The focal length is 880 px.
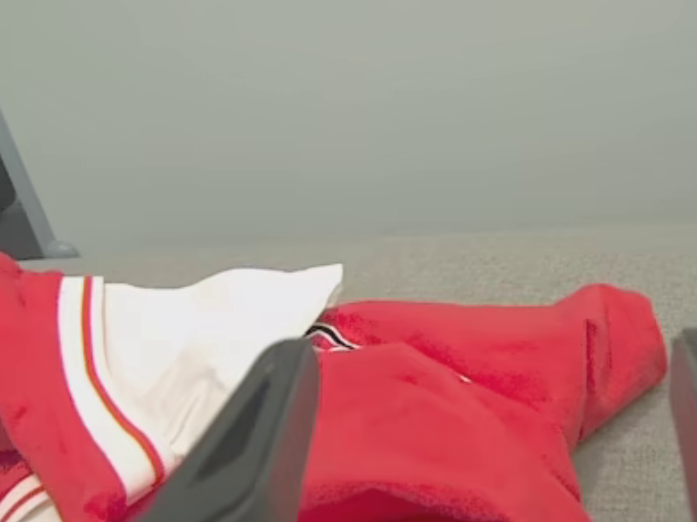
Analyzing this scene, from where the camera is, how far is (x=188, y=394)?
1.055 ft

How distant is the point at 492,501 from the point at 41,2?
2.672 ft

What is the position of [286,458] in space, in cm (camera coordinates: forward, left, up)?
(9.4, 0.6, -2.1)

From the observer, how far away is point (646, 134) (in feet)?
2.336

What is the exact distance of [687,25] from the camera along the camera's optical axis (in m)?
0.665

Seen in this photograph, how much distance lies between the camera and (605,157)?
73.4cm

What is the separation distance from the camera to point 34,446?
13.07 inches

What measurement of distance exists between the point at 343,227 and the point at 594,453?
58.8cm

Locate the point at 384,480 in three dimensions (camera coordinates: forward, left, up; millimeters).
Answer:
(218, -9, -54)

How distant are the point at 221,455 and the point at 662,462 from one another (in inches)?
8.62

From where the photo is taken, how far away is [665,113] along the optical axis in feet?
2.291

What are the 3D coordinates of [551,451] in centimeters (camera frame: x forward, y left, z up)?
(24.8, -5.9, -5.6)

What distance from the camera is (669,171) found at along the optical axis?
717 mm

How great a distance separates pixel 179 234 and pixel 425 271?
0.530m

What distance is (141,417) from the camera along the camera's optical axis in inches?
13.05

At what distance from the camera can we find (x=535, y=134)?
750 mm
